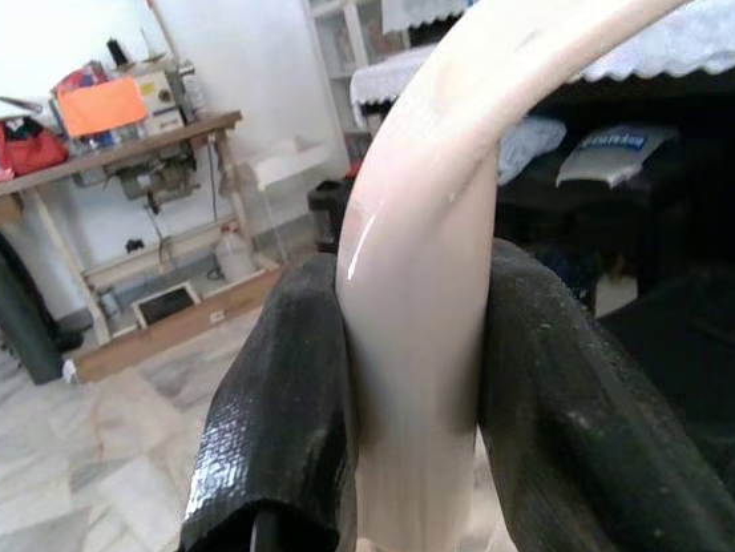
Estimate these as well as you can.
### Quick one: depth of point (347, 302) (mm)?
I'd say 73 millimeters.

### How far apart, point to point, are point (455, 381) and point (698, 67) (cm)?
About 118.9 centimeters.

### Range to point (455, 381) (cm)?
Close to 7.4 centimeters.

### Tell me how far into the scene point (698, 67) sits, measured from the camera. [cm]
Point (698, 67) sits about 101.8 centimeters away.

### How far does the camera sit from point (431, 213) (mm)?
Around 62 millimeters.

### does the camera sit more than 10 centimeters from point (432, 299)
no

